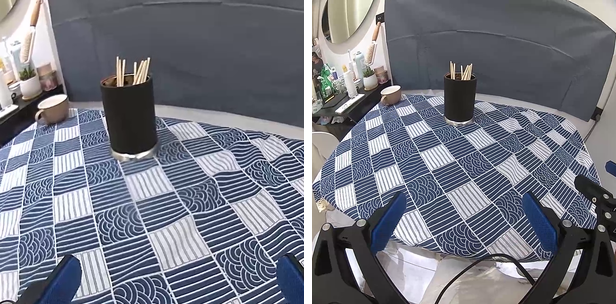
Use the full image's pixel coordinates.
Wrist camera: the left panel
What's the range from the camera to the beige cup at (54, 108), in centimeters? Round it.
About 64 centimeters.
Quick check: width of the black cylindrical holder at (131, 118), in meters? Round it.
About 0.10 meters.
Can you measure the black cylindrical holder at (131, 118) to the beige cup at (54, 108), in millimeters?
About 354 millimeters.
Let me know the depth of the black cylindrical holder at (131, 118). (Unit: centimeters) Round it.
About 46 centimeters.
